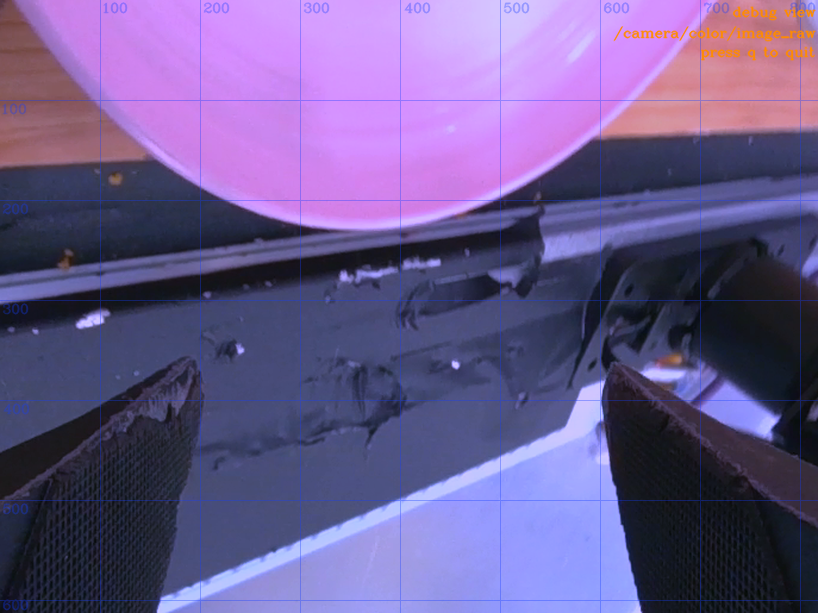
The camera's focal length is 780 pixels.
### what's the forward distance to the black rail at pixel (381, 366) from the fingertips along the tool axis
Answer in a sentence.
The forward distance from the fingertips along the tool axis to the black rail at pixel (381, 366) is 62 mm.

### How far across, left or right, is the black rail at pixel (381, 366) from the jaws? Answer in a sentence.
Relative to the jaws, the side-to-side position of the black rail at pixel (381, 366) is 7 mm to the left.

